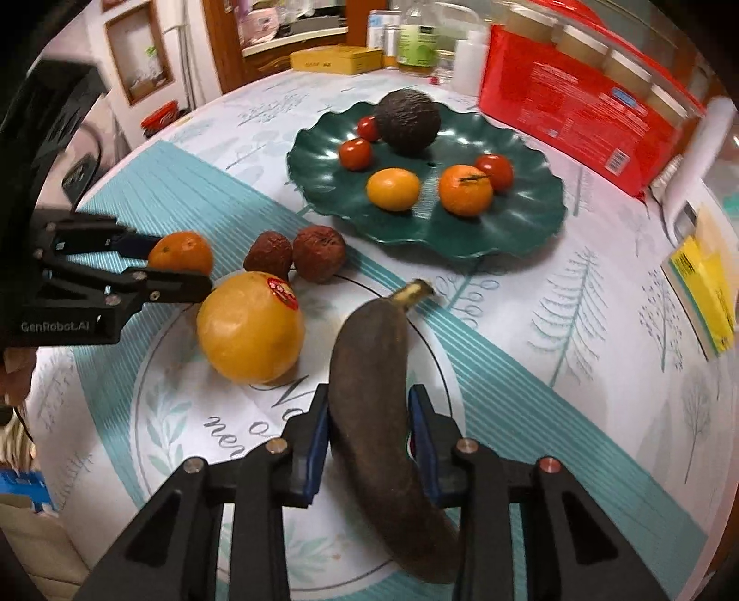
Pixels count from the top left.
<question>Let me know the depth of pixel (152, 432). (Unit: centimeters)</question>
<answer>12 centimeters</answer>
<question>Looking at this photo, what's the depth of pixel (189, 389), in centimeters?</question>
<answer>14 centimeters</answer>
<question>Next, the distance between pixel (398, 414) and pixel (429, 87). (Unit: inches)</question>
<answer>20 inches</answer>
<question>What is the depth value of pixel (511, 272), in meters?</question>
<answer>0.18 meters</answer>
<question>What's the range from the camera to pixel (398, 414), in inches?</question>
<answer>4 inches</answer>
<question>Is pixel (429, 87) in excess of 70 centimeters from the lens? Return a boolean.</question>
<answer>False</answer>
